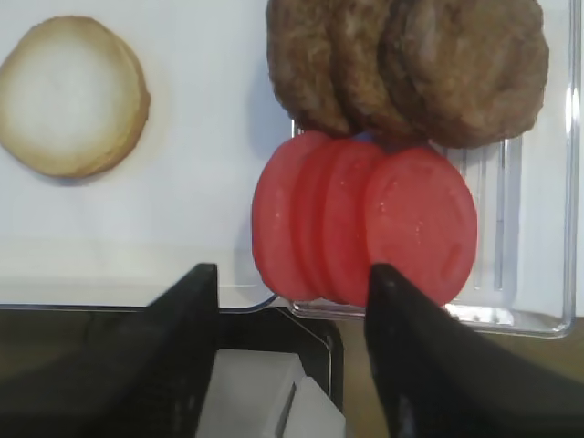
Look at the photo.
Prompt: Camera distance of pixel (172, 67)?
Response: Depth: 28cm.

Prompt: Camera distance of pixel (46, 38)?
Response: Depth: 27cm.

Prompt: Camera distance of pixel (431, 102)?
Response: Depth: 21cm.

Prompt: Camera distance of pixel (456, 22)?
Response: Depth: 21cm.

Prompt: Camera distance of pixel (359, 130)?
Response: Depth: 23cm.

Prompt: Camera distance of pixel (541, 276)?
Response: Depth: 25cm.

